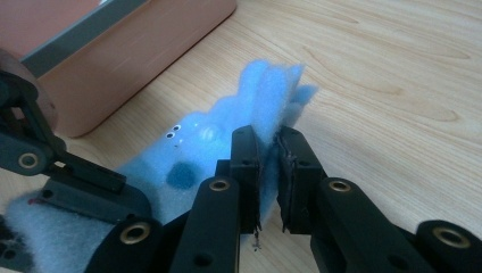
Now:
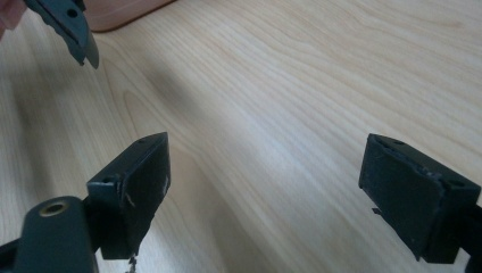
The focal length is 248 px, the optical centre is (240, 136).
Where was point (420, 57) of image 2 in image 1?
[369, 134]
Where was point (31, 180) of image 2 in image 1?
out of view
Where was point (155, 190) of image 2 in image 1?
on the gripper
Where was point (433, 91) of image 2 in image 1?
[382, 173]
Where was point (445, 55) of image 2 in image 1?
[390, 129]
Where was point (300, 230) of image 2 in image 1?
out of view
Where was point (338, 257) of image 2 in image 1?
out of view
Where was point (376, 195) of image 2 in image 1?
on the gripper
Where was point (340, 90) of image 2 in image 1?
hidden
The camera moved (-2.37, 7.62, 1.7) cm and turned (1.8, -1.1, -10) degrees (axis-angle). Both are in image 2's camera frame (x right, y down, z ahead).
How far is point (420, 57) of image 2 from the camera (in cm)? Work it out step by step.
Match in image 1: (369, 134)
Lens distortion: small
Without the rotation = (369, 134) rotated by (-1.8, 1.1, 10) degrees = (373, 165)
Parallax in y = 165 - 57 = 108 px
Pixels from centre = 165 - 136 = 29 px
Depth = (focal length * move down - pixels from centre * move ahead) / parallax = (248 * 7.62 - 29 * 1.7) / 108 = (1889.76 - 49.3) / 108 = 1840.46 / 108 = 17.0 cm
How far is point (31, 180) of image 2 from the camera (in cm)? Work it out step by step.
Match in image 1: out of view, so can't triangulate
Estimated depth ≈ 14.8 cm
